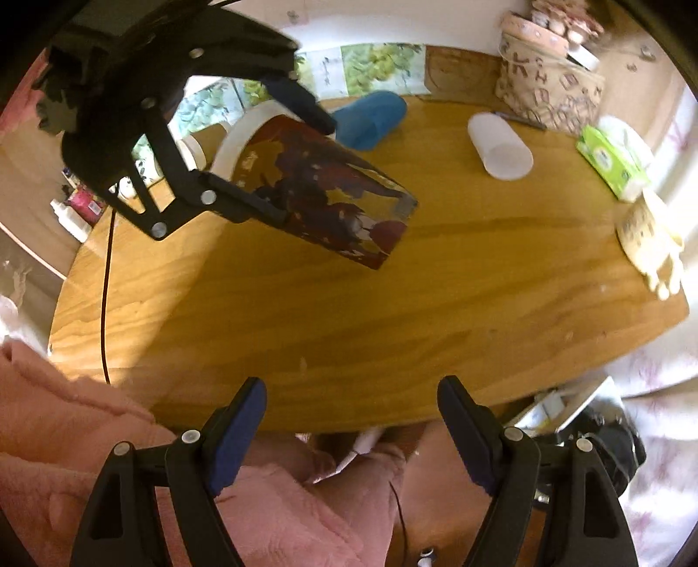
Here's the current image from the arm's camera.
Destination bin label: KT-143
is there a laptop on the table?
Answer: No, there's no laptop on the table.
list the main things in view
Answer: A printed cup in a black gripper, a blue cup, a whitish cup, a cream mug, a green tissue pack and a patterned basket on a wooden table.
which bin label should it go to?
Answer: KT-143
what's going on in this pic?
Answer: A black gripper is holding a printed cup over a wooden table with other cups and household items on it, while someone in pink clothing sits at the near edge.
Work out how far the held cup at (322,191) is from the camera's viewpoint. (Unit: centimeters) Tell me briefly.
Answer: Roughly 12.7 cm.
